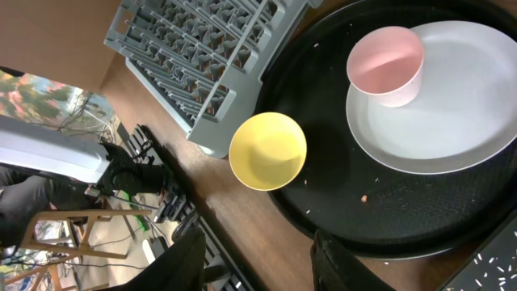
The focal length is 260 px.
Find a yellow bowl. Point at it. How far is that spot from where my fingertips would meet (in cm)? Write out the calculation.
Where the fingertips would meet: pixel (255, 241), depth ≈ 9.5 cm
Yellow bowl: pixel (266, 151), depth ≈ 44.1 cm
Ahead = object depth − fingertip depth = 44.1 − 9.5 = 34.6 cm
Right of the fingertips ≈ 1.8 cm
Down from the fingertips ≈ -2.4 cm
Distance = √(ahead² + right² + down²) = √(34.6² + 1.8² + (-2.4)²) = 34.7 cm
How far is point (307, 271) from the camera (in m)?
0.384
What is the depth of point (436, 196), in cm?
30.6
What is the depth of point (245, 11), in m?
0.534
